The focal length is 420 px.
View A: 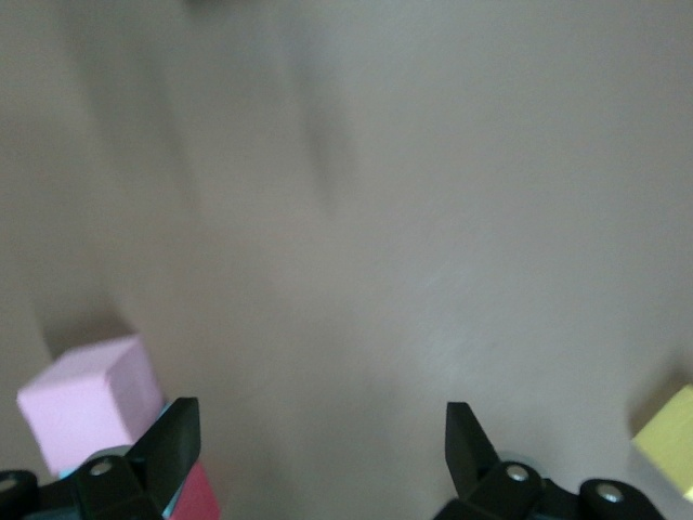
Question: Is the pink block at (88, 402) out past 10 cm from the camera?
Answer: Yes

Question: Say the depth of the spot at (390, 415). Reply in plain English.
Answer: From where the picture was taken, the spot at (390, 415) is about 34.6 cm away.

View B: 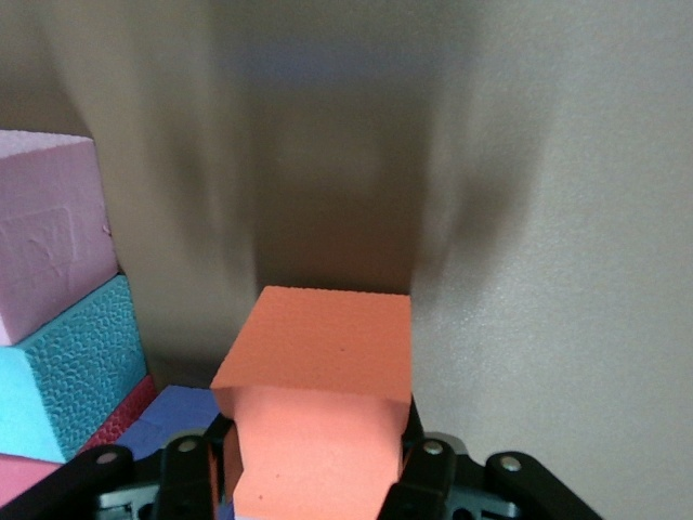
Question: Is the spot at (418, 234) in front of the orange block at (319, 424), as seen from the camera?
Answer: No

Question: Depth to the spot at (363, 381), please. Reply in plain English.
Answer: The camera depth at the spot at (363, 381) is 12.0 cm.

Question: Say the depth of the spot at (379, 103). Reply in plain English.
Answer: The distance between the camera and the spot at (379, 103) comes out to 14.2 cm.

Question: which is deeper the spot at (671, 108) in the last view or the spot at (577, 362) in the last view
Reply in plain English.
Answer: For the spot at (671, 108) in the last view versus the spot at (577, 362) in the last view, the deeper object is the spot at (577, 362) in the last view.

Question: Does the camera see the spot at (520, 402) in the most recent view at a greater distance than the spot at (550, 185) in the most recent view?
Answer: Yes

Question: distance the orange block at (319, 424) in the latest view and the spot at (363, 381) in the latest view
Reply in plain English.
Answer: The orange block at (319, 424) in the latest view and the spot at (363, 381) in the latest view are 1.9 cm apart.

